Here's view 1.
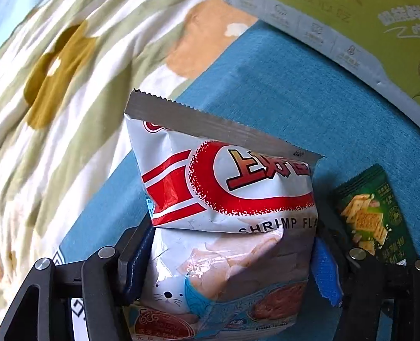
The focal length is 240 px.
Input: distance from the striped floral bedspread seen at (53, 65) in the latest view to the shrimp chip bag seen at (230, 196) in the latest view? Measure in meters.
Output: Around 0.584 metres
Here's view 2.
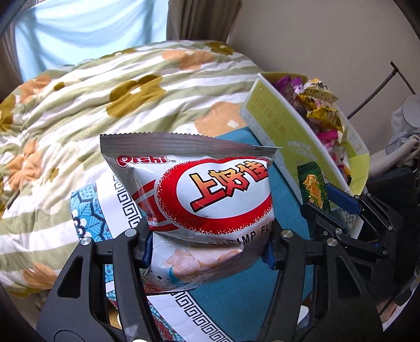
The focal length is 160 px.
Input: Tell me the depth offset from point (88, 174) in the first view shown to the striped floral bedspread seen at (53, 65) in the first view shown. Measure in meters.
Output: Around 0.076 metres
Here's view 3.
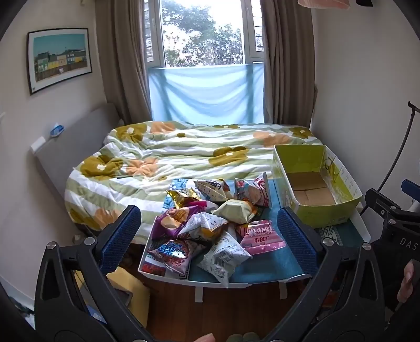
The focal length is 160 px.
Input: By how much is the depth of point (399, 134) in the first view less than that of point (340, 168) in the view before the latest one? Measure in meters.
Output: 0.106 metres
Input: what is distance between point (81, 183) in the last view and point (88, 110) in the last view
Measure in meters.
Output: Around 0.821 metres
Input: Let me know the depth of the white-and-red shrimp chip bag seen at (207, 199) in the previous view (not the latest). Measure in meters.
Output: Around 0.082 metres
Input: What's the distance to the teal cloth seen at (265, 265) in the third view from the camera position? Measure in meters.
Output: Around 0.334 metres
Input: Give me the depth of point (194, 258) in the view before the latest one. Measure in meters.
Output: Around 0.077 metres
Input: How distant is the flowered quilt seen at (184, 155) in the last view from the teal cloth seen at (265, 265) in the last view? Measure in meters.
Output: Around 0.936 metres
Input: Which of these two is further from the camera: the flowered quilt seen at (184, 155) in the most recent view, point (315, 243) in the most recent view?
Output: The flowered quilt seen at (184, 155) in the most recent view
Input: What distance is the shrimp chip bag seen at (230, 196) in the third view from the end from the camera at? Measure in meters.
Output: Around 0.081 metres
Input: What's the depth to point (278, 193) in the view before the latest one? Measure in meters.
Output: Around 0.307 metres
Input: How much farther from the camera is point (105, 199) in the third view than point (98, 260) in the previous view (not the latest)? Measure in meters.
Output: 0.729 metres
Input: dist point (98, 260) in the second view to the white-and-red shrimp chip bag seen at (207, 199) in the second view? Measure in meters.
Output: Around 0.073 metres
